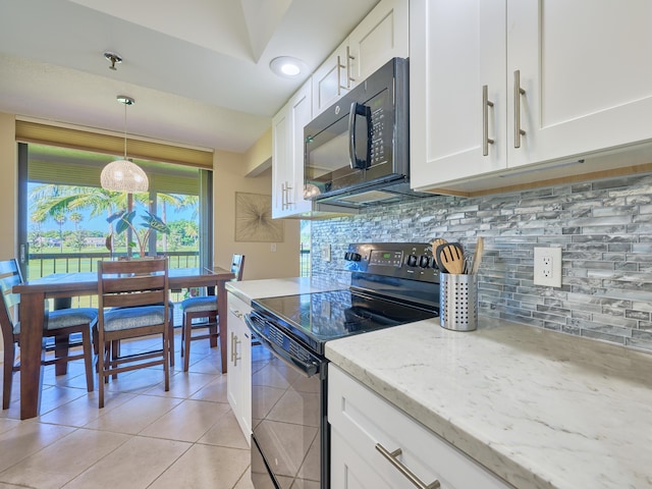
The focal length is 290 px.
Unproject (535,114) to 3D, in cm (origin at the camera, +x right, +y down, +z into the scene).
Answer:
(47, -29, 66)

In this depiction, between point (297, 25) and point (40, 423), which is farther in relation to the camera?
point (40, 423)

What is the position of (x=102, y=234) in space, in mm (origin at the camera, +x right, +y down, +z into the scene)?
(-2603, -113, 3375)

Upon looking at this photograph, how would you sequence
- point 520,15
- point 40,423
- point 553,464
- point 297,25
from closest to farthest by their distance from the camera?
point 553,464
point 520,15
point 297,25
point 40,423

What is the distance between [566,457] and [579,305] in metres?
0.63

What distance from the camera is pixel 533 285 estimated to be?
0.93 meters

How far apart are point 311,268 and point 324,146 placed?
109 centimetres

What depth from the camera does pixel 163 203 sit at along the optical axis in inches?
146

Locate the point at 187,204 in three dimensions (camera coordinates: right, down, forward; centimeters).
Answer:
(-183, -53, 385)

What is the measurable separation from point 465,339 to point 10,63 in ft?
10.7

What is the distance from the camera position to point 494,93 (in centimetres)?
73

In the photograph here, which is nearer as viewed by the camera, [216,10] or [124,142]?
[216,10]

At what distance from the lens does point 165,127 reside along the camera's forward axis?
10.4 feet

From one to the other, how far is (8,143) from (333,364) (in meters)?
3.86

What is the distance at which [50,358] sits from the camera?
2809 millimetres

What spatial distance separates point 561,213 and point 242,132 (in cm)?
319

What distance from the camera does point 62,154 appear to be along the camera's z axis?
3119mm

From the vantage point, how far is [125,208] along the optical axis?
345cm

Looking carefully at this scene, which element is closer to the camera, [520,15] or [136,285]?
[520,15]

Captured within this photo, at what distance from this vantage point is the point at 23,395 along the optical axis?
1.88 meters

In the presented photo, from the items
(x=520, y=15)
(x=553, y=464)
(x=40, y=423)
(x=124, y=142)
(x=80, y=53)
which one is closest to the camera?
(x=553, y=464)

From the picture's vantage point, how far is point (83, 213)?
10.7 feet

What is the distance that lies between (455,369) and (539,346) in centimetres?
31
